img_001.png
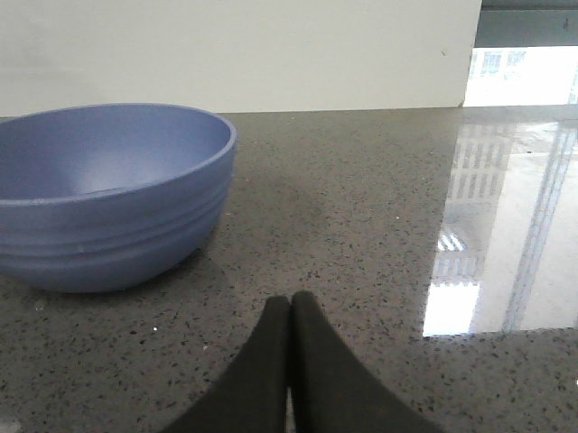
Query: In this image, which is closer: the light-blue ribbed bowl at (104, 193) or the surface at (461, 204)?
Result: light-blue ribbed bowl at (104, 193)
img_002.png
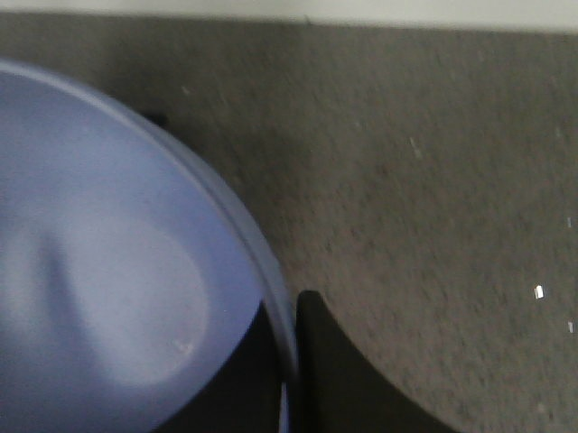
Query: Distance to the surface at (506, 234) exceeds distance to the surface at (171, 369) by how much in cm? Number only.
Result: 15.7
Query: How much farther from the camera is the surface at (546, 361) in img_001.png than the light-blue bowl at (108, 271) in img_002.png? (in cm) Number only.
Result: 4.4
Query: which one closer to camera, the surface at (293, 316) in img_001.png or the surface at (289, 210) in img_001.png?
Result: surface at (293, 316) in img_001.png
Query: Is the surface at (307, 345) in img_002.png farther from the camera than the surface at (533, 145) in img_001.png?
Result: no
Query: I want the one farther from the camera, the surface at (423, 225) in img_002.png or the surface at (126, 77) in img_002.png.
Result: surface at (126, 77) in img_002.png
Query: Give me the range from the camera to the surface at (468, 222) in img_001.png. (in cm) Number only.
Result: 30.8
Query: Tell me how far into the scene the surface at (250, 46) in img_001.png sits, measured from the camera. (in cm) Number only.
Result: 53.5
